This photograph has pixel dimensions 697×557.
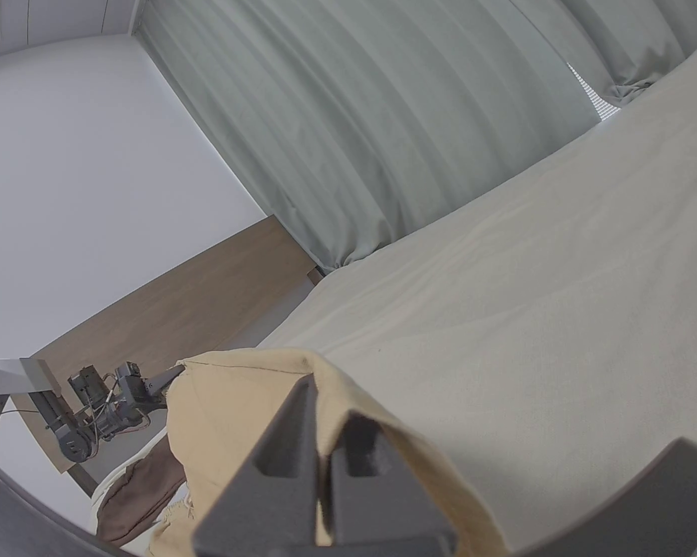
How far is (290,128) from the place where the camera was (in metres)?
1.086

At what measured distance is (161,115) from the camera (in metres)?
1.159

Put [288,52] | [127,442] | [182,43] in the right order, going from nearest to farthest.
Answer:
1. [127,442]
2. [288,52]
3. [182,43]

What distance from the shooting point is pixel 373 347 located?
48.4 cm

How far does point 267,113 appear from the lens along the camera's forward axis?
1086 millimetres

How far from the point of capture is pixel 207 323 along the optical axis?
3.273 ft

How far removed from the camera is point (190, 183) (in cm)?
119.8

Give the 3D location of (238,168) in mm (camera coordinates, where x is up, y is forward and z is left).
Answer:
(628, 1333, 640)

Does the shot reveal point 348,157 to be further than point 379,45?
Yes

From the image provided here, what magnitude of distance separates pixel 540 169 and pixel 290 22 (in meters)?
1.122

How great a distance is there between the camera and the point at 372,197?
42.77 inches

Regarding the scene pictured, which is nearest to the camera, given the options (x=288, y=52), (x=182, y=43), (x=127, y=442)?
(x=127, y=442)

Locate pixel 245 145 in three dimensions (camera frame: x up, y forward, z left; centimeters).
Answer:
(74.3, 126.7, 58.0)

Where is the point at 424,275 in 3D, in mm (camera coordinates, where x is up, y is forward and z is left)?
(4, 614, -181)

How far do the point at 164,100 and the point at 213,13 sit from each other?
2.169ft

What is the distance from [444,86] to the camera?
2.375ft

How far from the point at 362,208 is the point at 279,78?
2.388 feet

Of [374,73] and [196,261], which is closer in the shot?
[374,73]

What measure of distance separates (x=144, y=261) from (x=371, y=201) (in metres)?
1.055

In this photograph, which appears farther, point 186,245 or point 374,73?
point 186,245

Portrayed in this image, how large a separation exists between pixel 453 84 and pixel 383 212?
0.582m

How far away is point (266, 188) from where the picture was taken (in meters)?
1.348

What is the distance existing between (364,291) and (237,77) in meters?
1.265
